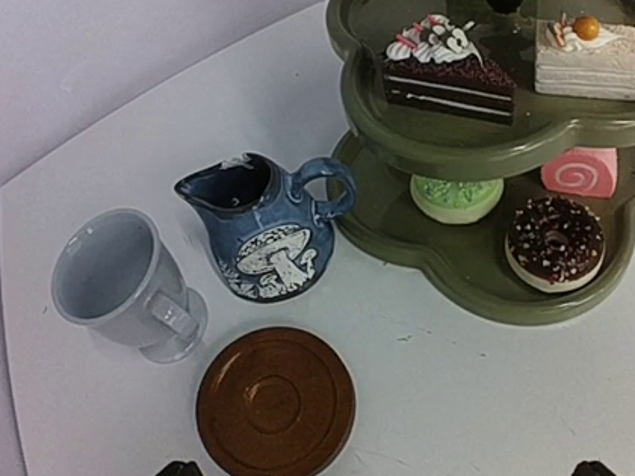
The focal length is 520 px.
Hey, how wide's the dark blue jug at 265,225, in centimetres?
About 11.2 cm across.
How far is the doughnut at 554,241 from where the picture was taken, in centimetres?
Somewhere near 32.9 cm.
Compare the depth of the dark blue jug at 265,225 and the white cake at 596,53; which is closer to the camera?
I'd say the white cake.
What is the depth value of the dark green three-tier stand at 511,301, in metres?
Its depth is about 0.331 m.
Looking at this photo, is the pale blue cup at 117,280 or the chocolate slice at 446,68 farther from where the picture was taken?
The pale blue cup, it's more distant.
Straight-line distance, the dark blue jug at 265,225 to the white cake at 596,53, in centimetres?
Around 22.3 cm, point to point.
